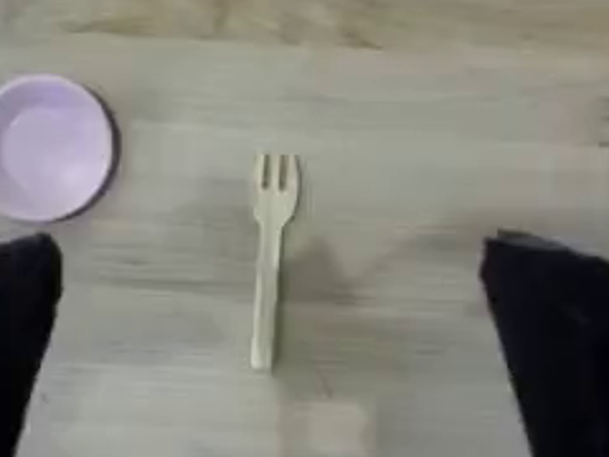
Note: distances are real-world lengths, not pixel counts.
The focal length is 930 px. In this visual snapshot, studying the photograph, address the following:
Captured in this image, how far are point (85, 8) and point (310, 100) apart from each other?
0.444 feet

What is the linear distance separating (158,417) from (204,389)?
2.8 centimetres

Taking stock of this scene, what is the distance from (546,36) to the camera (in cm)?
49.1

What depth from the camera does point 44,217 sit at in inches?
19.10

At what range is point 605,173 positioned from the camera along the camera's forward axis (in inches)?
19.10

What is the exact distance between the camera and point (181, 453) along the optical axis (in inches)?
19.16

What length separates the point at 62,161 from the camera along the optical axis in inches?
19.40

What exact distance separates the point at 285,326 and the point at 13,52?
21.2 centimetres

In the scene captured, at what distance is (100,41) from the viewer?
0.50 metres

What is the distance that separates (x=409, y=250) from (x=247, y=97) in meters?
0.12

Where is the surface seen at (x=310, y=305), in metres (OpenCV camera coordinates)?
(0.003, 0.040, 0.488)

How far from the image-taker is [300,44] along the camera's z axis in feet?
1.63

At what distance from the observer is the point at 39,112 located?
495mm

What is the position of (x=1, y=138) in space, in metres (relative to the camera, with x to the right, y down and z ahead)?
(-0.165, -0.049, 0.495)

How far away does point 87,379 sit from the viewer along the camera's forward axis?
1.611 ft

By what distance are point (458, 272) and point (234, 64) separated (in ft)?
0.53

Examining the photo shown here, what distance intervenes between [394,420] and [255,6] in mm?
231

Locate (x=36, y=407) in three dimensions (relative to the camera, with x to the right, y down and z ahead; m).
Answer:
(-0.142, 0.095, 0.491)
